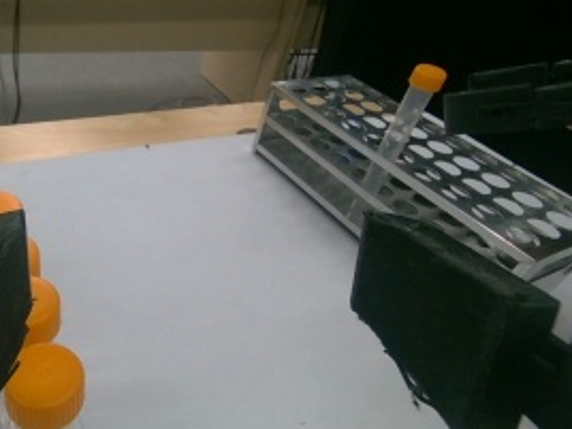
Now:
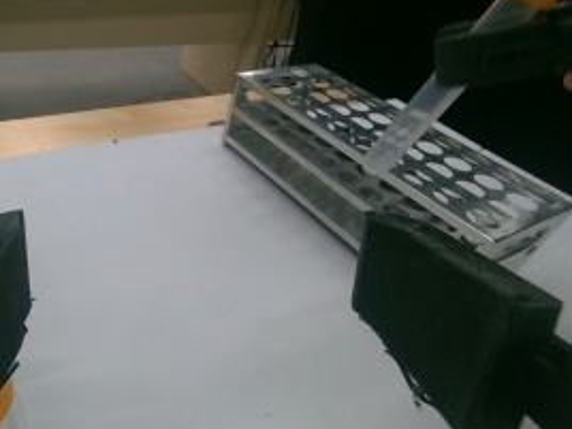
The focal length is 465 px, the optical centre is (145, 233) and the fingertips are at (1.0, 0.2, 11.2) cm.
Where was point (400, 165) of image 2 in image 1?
[436, 180]
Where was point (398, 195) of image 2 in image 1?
[433, 209]
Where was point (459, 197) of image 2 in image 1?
[497, 213]
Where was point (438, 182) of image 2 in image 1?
[476, 198]
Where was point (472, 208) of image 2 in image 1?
[510, 225]
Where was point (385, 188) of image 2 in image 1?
[419, 202]
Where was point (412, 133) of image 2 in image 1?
[449, 148]
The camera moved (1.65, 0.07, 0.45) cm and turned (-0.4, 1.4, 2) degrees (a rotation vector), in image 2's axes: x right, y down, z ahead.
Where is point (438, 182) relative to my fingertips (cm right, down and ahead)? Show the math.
Same point in image 1: (476, 198)
Lens distortion: small
With the camera's turn undone = (476, 198) rotated by (0.4, -1.4, -2) degrees = (458, 184)
Parallax in x = 458 - 438 = 20 px
Pixels from centre = 458 - 145 = 313 px
Depth = (focal length · move right - pixels from centre · move ahead) / parallax = (465 · 1.65 - 313 · 0.45) / 20 = (767.25 - 140.85) / 20 = 626.4 / 20 = 31.3 cm
Right of the camera ≈ 20.0 cm
Down from the camera ≈ -3.4 cm
Offset = (right, down, depth) - fingertips = (20.0, -3.4, 31.3) - (1.0, 0.2, 11.2) = (19.0, -3.6, 20.1) cm
Is that point where the fingertips would close? no
